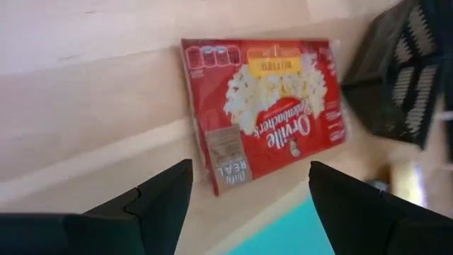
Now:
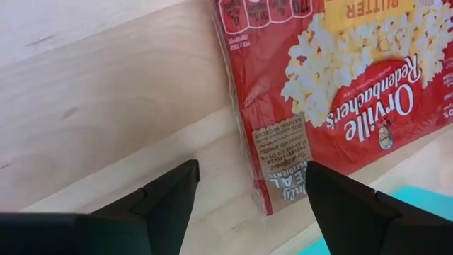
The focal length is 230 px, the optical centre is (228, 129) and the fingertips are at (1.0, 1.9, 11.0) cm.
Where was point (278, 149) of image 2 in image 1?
[222, 145]
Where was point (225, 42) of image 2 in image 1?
[188, 73]
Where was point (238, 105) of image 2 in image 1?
[195, 114]
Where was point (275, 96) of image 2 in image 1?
[219, 110]
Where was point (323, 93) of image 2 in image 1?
[250, 113]
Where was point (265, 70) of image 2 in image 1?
[212, 93]
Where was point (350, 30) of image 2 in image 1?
[265, 77]
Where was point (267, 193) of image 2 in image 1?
[215, 178]
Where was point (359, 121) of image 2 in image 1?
[276, 135]
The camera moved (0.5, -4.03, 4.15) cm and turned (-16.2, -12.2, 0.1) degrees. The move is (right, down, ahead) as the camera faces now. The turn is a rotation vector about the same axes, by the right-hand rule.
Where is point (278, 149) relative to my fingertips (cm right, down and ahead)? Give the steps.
In image 1: (222, 145)
Lens distortion: small
With the camera's turn undone = (222, 145) rotated by (16.2, 12.2, -0.1) degrees = (272, 79)
Shift in y = 79 - 149 = -70 px
Pixels from centre = 79 - 129 = -50 px
Depth = (focal length · move down - pixels from centre · move ahead) / shift = (230 · (-4.03) - (-50) · 4.15) / (-70) = (-926.9 - (-207.5)) / (-70) = -719.4 / (-70) = 10.3 cm
Right of the camera = (x - centre x) · depth / focal length = (278 - 228) · 10.3 / 230 = 2.2 cm
Down from the camera = (y - centre y) · depth / focal length = (149 - 129) · 10.3 / 230 = 0.9 cm
Offset = (right, down, depth) - fingertips = (2.2, 0.9, 10.3) - (1.0, 1.9, 11.0) = (1.2, -1.0, -0.7) cm
If I closed now, would that point be between the fingertips? maybe
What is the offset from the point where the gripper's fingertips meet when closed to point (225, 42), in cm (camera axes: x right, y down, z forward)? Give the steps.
In image 1: (188, 73)
Lens distortion: small
With the camera's turn undone = (188, 73) rotated by (16.2, 12.2, -0.1) degrees = (236, -2)
Shift in y = -2 - 42 = -44 px
Pixels from centre = -2 - 129 = -131 px
Depth = (focal length · move down - pixels from centre · move ahead) / shift = (230 · (-4.03) - (-131) · 4.15) / (-44) = (-926.9 - (-543.65)) / (-44) = -383.25 / (-44) = 8.7 cm
Right of the camera = (x - centre x) · depth / focal length = (225 - 228) · 8.7 / 230 = -0.1 cm
Down from the camera = (y - centre y) · depth / focal length = (42 - 129) · 8.7 / 230 = -3.3 cm
Offset = (right, down, depth) - fingertips = (-0.1, -3.3, 8.7) - (1.0, 1.9, 11.0) = (-1.1, -5.2, -2.3) cm
If I closed now, would that point be between the fingertips? no
